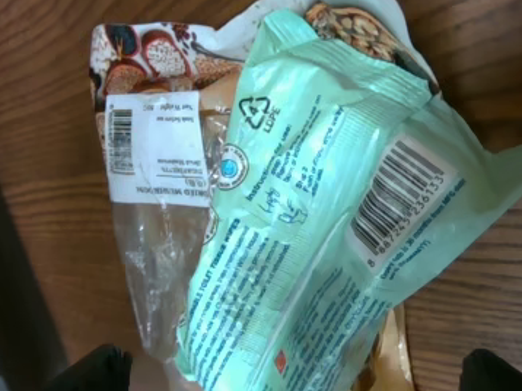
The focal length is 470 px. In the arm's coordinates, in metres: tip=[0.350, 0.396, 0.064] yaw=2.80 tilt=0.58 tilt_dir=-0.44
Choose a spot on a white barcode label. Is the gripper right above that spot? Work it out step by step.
White barcode label: at (414, 177)
Where the gripper would land: (356, 318)
Offset right in the image ≈ 0.006 m
Offset up in the image ≈ 0.033 m
Image right, in the arm's axes = (cos(yaw), sin(yaw)) = (cos(2.80), sin(2.80)) = (-0.942, 0.335)
Image up, in the arm's axes = (-sin(yaw), cos(yaw)) = (-0.335, -0.942)
Move = offset right × image right + offset up × image up = 0.006 × (-0.942, 0.335) + 0.033 × (-0.335, -0.942) = (-0.017, -0.029) m
Goal = tip + move = (0.350, 0.396) + (-0.017, -0.029) = (0.333, 0.367) m
Distance to move = √((-0.017)² + (-0.029)²) = 0.034 m
Lined up (within 0.02 m)? 0.034 ≥ 0.02, so no
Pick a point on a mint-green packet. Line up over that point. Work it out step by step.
Mint-green packet: at (365, 187)
Where the gripper would land: (356, 318)
Offset right in the image ≈ -0.006 m
Offset up in the image ≈ 0.028 m
Image right, in the arm's axes = (cos(yaw), sin(yaw)) = (cos(2.80), sin(2.80)) = (-0.942, 0.335)
Image up, in the arm's axes = (-sin(yaw), cos(yaw)) = (-0.335, -0.942)
Move = offset right × image right + offset up × image up = -0.006 × (-0.942, 0.335) + 0.028 × (-0.335, -0.942) = (-0.004, -0.028) m
Goal = tip + move = (0.350, 0.396) + (-0.004, -0.028) = (0.346, 0.368) m
Distance to move = √((-0.004)² + (-0.028)²) = 0.028 m
Lined up to begin with (within 0.02 m)? 0.028 ≥ 0.02, so no
